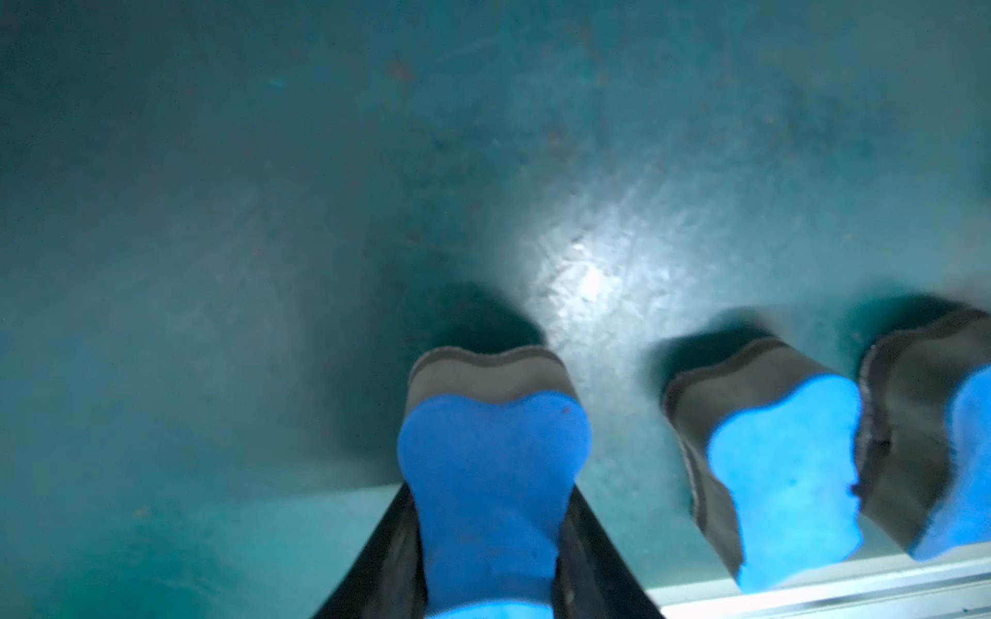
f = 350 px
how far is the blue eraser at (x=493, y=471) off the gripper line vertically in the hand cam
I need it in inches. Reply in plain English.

On the wrist cam picture, the blue eraser at (x=493, y=471) is away from where the fingers aim, vertically, by 1.0 inches up.

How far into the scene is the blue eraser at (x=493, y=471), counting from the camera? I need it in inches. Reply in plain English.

The blue eraser at (x=493, y=471) is at a depth of 2.8 inches.

